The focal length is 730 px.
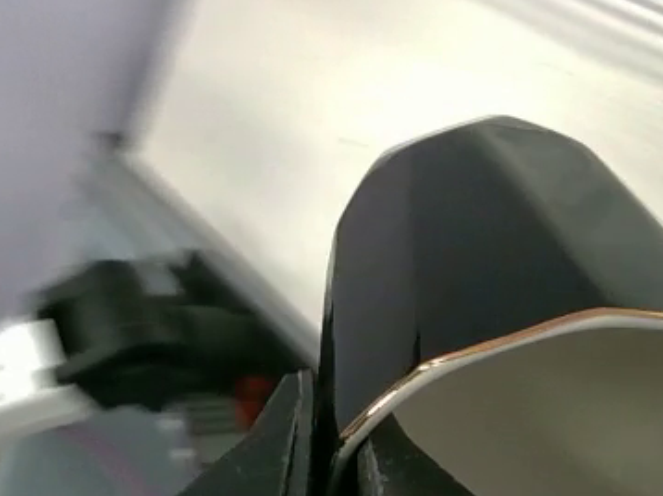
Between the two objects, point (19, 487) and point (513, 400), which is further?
point (19, 487)

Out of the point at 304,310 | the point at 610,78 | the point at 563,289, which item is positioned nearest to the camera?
the point at 563,289

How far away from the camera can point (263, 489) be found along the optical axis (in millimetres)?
85

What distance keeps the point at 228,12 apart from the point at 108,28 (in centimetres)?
14.6

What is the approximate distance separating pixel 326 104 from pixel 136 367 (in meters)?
0.215

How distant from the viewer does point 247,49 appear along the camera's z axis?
22.25 inches

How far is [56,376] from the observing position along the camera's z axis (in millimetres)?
403

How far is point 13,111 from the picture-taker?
0.656 metres

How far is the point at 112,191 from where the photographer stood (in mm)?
673

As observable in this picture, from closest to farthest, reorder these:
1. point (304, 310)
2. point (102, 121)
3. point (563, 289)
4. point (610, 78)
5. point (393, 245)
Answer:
1. point (563, 289)
2. point (393, 245)
3. point (610, 78)
4. point (304, 310)
5. point (102, 121)

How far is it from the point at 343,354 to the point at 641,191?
0.273m

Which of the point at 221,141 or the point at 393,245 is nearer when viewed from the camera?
the point at 393,245

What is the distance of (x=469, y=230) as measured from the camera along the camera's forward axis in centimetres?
13.0

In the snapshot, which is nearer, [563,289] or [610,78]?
[563,289]

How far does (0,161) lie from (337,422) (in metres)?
0.650

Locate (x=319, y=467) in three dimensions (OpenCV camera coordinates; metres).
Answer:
(-0.002, 0.033, 0.108)

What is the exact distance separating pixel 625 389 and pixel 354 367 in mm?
65

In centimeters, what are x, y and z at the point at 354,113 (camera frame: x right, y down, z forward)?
(1.5, -8.7, 48.1)

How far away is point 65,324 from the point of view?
1.374 ft

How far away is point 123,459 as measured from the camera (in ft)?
2.067

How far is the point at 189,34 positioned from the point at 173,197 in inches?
5.42

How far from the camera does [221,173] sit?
1.879ft

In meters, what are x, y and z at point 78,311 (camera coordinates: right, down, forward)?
(-0.146, 0.037, 0.420)
